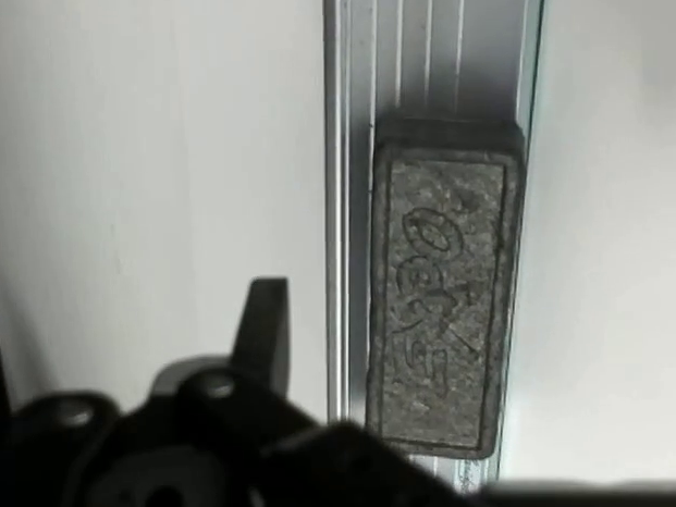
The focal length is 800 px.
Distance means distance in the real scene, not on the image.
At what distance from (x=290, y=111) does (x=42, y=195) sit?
516 millimetres

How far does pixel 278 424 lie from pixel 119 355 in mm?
690

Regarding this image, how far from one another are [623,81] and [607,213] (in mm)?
47

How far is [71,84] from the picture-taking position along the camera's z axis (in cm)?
67.6

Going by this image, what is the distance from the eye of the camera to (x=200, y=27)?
462 mm

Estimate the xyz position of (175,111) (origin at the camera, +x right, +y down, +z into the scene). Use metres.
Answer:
(-0.106, -0.093, 0.519)

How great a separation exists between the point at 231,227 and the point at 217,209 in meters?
0.019

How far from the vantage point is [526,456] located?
0.340m

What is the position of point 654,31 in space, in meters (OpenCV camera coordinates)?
(0.098, -0.069, 0.244)

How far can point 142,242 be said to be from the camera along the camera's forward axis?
2.080ft

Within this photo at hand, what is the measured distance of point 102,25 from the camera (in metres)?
0.587

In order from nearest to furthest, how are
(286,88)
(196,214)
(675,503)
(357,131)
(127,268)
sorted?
(675,503)
(357,131)
(286,88)
(196,214)
(127,268)

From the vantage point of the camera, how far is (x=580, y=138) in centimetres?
27.5

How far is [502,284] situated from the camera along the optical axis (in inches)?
10.55

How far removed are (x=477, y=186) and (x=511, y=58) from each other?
0.161 feet

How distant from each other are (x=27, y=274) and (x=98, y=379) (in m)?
0.221

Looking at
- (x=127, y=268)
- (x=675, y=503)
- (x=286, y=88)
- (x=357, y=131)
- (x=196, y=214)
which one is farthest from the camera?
(x=127, y=268)

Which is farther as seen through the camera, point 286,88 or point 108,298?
point 108,298

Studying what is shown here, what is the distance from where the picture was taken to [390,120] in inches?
10.48

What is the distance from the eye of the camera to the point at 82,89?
658 millimetres

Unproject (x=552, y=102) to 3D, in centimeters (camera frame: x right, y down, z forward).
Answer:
(7.6, -5.4, 28.0)

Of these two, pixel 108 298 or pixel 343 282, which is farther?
pixel 108 298

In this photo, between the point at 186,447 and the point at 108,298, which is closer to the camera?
the point at 186,447
